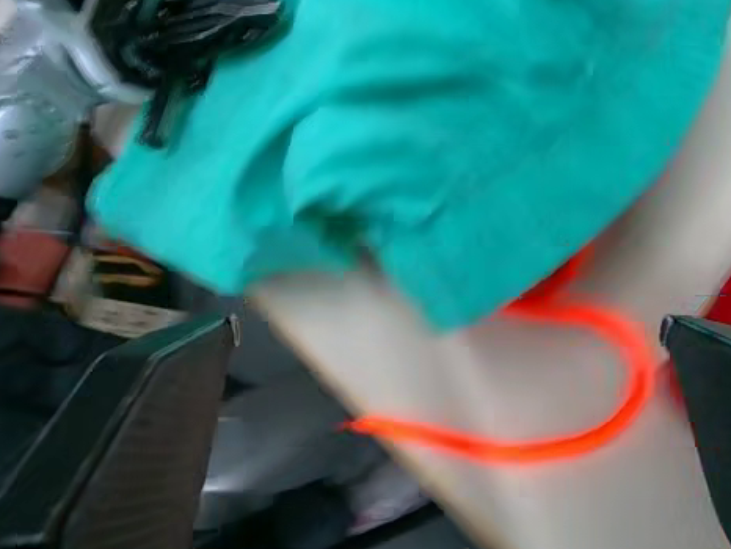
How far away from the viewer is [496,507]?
19.6cm

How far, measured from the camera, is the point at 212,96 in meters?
0.321

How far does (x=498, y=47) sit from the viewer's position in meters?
0.166

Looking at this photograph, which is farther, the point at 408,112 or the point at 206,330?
the point at 408,112

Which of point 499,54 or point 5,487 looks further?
point 499,54

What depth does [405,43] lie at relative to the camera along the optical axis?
17.1 cm

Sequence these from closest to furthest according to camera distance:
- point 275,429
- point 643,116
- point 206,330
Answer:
point 206,330 < point 643,116 < point 275,429

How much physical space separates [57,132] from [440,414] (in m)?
0.281

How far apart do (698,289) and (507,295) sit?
54mm

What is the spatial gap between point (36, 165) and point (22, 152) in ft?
0.037

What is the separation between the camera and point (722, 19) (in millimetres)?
149

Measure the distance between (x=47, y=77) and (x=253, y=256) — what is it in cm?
19.5

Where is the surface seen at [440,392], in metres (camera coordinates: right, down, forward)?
(0.027, 0.042, 0.220)

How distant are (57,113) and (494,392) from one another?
0.966 ft

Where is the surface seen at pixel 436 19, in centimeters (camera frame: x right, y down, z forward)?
(2.0, -7.1, 16.9)

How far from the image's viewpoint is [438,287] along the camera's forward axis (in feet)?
0.590

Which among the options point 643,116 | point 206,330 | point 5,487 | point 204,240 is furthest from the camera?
point 204,240

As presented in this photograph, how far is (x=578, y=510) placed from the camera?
0.589 ft

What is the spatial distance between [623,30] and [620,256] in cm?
6.5

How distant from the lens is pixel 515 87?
0.551 ft

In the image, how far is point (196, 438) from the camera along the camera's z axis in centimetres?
8.9

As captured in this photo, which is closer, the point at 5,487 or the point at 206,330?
the point at 5,487

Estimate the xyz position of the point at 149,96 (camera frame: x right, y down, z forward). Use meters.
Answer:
(-0.114, -0.095, 0.336)
